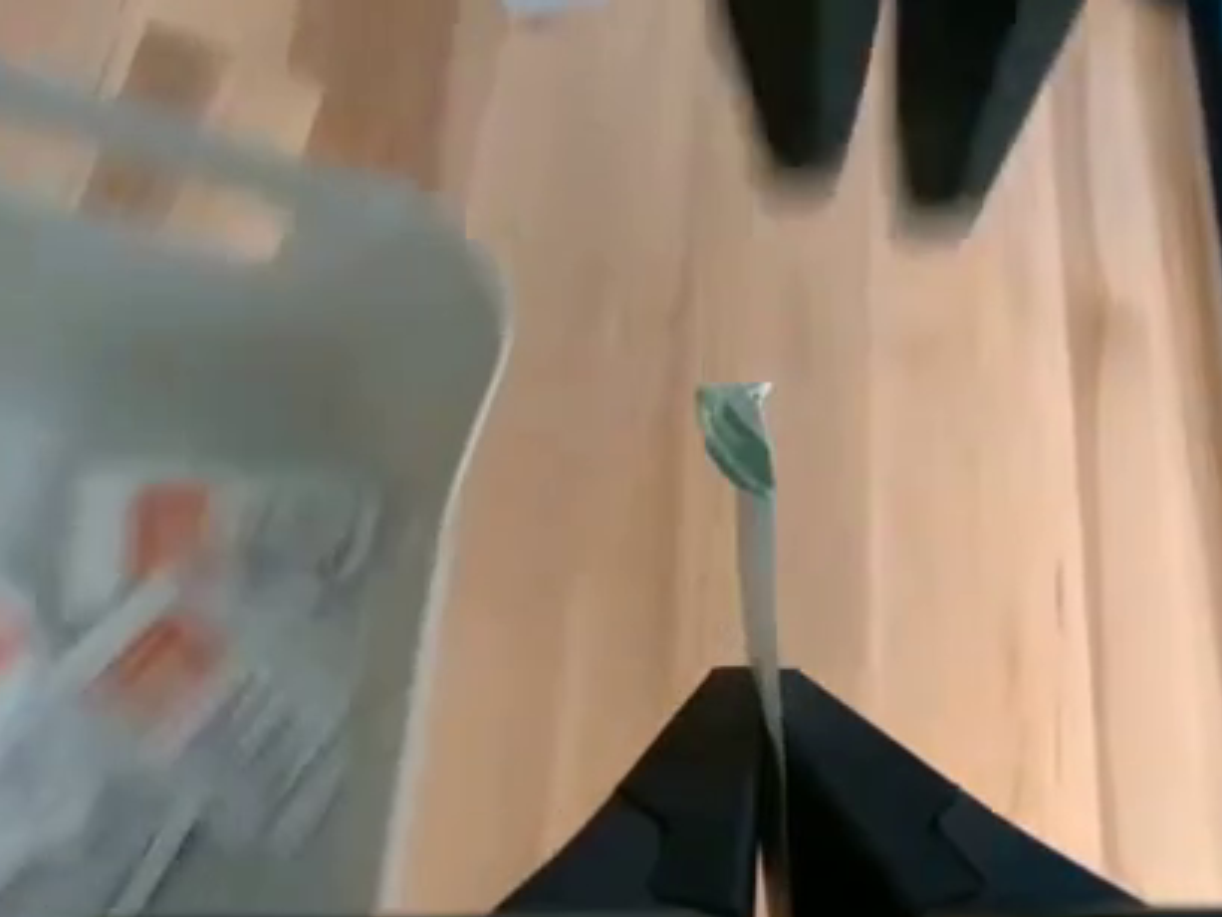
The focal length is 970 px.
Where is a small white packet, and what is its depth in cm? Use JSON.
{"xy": [183, 682], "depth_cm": 20.1}
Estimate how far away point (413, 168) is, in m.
0.267
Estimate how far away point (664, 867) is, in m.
0.063
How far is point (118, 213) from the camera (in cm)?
22.8
